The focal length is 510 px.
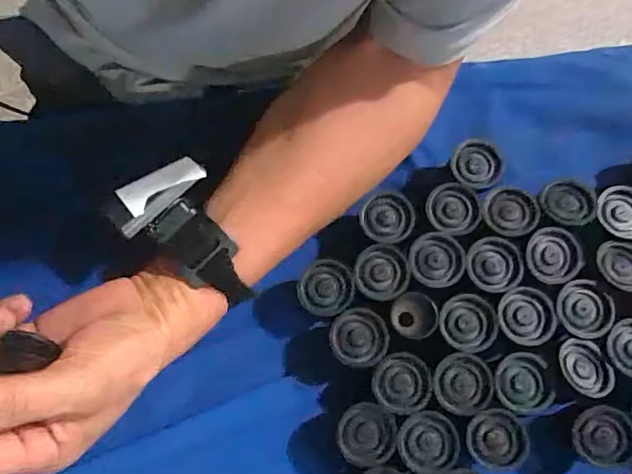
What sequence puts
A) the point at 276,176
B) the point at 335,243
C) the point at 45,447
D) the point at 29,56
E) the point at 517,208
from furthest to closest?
the point at 29,56 → the point at 335,243 → the point at 517,208 → the point at 276,176 → the point at 45,447

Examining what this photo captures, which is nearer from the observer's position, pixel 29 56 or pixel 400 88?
pixel 400 88

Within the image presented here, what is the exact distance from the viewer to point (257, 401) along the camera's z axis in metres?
0.328

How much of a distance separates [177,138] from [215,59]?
84 mm

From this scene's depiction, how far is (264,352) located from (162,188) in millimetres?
126

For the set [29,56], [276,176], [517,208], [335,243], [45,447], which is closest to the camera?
[45,447]

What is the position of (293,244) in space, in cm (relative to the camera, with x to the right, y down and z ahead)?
(-1.5, 0.5, 32.6)

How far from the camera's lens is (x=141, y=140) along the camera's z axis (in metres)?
0.436

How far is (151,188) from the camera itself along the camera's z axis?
311 millimetres

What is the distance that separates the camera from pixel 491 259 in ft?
1.078

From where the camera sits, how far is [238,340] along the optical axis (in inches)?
13.34

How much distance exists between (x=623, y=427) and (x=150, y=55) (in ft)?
1.325

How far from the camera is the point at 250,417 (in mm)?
326

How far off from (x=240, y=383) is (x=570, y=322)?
212 mm

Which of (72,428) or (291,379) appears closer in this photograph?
(72,428)

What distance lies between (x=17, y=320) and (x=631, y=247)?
1.187ft

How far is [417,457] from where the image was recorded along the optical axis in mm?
298

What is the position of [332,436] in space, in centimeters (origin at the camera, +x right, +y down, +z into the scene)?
(1.0, 12.6, 32.2)

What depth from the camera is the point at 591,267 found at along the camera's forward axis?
1.073 ft

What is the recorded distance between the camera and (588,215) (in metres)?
0.337

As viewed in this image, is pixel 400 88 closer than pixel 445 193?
Yes

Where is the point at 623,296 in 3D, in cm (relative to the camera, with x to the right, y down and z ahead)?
(19.1, 3.7, 32.2)

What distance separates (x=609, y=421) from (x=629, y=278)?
3.46 inches
